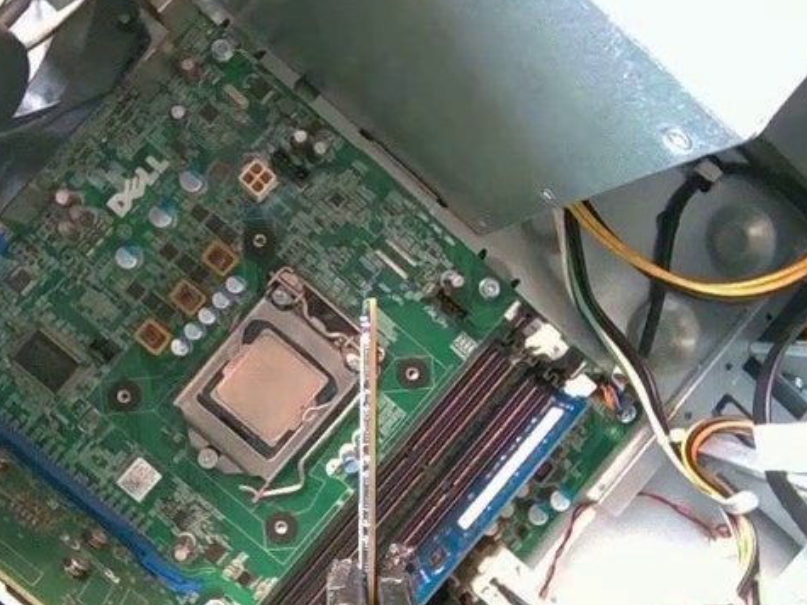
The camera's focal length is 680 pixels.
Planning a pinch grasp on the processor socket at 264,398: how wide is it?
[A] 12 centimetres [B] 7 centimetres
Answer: B
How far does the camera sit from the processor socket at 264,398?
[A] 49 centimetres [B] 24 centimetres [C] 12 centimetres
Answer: B
